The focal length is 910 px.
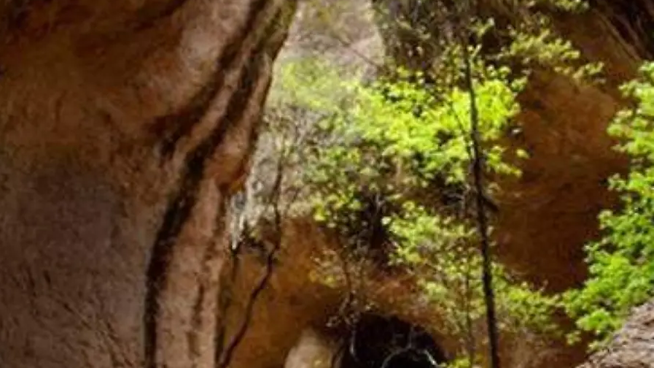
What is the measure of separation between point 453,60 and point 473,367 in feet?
17.1

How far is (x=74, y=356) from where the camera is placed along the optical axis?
8289 millimetres

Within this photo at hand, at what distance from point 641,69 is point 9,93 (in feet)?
23.4

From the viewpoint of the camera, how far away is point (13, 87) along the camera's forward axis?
26.3ft

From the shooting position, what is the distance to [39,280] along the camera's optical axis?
26.6 ft

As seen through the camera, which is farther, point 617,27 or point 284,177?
point 284,177

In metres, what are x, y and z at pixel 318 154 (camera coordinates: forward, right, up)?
(18.53, -0.15, 0.59)

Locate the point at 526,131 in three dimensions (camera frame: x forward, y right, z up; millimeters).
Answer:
(19034, 4231, 1114)

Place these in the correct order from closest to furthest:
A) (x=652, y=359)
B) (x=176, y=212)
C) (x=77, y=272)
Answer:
(x=652, y=359), (x=77, y=272), (x=176, y=212)

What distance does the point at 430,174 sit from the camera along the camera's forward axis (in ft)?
56.4

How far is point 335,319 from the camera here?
18920 millimetres

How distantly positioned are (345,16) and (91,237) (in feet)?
48.5

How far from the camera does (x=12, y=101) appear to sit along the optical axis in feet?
26.4

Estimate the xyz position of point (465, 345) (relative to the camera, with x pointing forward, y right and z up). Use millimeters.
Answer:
(15742, 2426, -2824)

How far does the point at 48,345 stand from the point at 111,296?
1.00 meters

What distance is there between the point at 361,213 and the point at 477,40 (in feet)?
14.6

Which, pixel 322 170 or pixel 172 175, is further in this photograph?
pixel 322 170

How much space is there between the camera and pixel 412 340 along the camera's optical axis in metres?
20.9

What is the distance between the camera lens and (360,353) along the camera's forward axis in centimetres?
2309

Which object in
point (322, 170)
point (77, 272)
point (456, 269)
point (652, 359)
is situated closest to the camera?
point (652, 359)

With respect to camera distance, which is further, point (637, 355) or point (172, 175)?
point (172, 175)

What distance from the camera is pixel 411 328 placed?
2056cm

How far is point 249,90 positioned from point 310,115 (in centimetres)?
765
